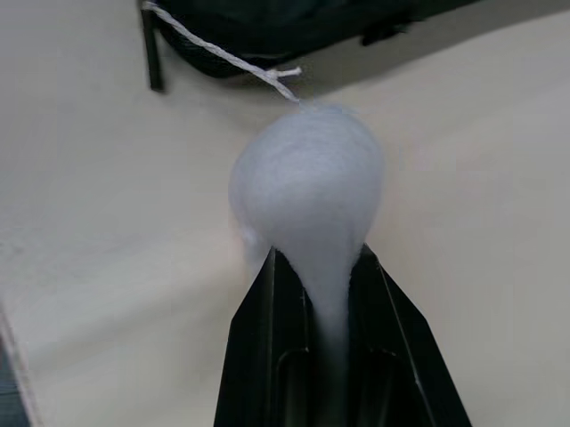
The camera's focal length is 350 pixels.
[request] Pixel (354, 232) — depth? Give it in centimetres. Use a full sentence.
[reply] In camera coordinates, pixel (354, 232) has a depth of 7.4 centimetres.
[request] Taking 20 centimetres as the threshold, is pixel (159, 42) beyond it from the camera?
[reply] No.
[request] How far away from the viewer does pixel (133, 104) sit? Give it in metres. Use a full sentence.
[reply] The depth of pixel (133, 104) is 0.121 metres.
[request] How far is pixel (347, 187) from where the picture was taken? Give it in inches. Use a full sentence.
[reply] The camera sees pixel (347, 187) at a depth of 3.1 inches.
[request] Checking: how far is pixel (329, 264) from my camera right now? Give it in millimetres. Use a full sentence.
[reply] Pixel (329, 264) sits 71 millimetres from the camera.
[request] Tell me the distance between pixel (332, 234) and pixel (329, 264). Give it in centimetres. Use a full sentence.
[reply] The 3D distance between pixel (332, 234) and pixel (329, 264) comes to 0.7 centimetres.
